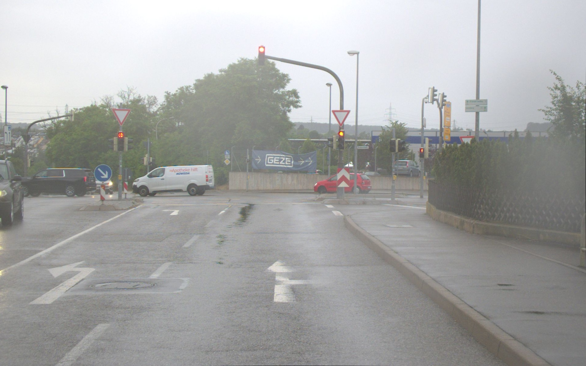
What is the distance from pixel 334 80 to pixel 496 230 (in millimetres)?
23297

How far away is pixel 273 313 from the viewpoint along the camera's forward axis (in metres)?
10.5

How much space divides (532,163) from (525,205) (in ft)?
2.90

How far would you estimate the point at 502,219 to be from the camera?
19.8m

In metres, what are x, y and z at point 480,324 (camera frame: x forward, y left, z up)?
(9.14, -1.66, -1.26)

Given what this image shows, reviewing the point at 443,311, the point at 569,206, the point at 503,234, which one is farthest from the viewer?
the point at 503,234

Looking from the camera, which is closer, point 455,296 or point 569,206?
point 455,296

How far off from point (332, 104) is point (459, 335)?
108 ft

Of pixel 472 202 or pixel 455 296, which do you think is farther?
pixel 472 202

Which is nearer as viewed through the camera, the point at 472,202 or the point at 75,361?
the point at 75,361

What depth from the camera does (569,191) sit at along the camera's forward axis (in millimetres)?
17759

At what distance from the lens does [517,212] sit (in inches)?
747

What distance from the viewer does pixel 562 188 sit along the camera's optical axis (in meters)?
17.9

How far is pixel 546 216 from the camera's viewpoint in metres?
18.0

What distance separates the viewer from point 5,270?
1463cm

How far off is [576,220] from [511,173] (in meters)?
2.26

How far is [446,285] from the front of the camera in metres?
11.9

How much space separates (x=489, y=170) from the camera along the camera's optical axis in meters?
20.4

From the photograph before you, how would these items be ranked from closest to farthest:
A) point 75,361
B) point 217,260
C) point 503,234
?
point 75,361
point 217,260
point 503,234

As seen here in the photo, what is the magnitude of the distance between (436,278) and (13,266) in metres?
6.44

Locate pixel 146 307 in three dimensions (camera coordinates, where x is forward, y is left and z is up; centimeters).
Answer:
(1078, 149, -131)

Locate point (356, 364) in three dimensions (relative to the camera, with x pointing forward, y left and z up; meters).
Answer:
(7.91, -0.50, -1.40)

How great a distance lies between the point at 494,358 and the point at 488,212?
11403 millimetres
